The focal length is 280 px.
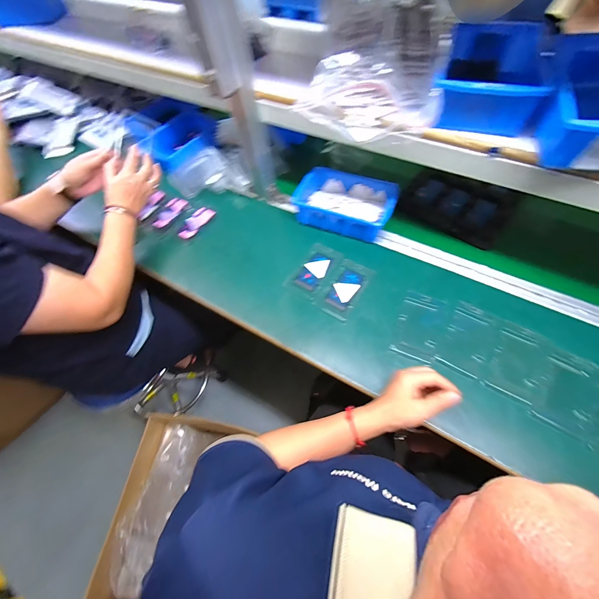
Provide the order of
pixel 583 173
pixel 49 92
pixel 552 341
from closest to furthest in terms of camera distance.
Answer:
pixel 583 173, pixel 552 341, pixel 49 92

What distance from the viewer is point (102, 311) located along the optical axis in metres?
0.517

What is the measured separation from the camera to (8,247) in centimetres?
41.4

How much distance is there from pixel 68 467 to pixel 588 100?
5.846ft

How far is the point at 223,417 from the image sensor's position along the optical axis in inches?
43.47

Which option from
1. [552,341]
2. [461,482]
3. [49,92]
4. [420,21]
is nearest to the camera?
[420,21]

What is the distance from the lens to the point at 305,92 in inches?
18.83

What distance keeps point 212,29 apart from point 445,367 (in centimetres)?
62.3

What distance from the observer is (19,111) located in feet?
2.772

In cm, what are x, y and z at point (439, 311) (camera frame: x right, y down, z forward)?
(25.6, 2.3, 51.0)

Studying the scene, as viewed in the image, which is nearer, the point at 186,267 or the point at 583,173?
the point at 583,173

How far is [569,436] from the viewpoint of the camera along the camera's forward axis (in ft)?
1.340

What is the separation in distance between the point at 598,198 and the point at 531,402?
0.305 m

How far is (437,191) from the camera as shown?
627mm

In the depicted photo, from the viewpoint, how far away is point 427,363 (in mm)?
474

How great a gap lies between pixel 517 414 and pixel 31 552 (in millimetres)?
1548

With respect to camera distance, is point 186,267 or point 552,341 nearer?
point 552,341

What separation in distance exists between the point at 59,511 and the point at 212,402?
2.232ft

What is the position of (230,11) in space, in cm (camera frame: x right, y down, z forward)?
(-10.2, -42.6, 41.4)

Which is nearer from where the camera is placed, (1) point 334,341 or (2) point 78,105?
(1) point 334,341

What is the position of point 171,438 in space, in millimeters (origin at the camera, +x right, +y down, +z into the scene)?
(-390, 423, 854)

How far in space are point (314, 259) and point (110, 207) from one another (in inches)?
17.17

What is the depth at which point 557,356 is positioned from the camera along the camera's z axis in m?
0.461
